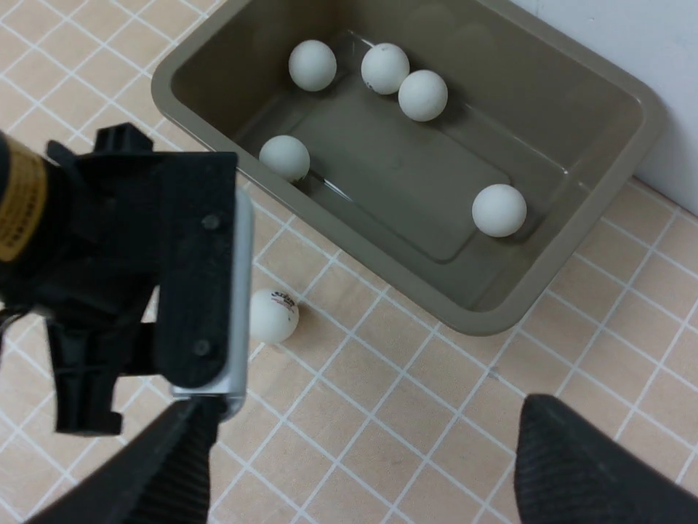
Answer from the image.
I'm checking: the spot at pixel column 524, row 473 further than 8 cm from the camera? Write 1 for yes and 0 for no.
1
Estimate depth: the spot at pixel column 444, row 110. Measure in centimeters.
57.0
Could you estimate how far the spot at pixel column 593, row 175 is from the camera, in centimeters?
48.1
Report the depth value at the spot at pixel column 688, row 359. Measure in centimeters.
49.0
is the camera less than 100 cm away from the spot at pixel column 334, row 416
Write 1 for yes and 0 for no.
1
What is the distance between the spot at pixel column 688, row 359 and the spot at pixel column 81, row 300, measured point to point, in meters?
0.430
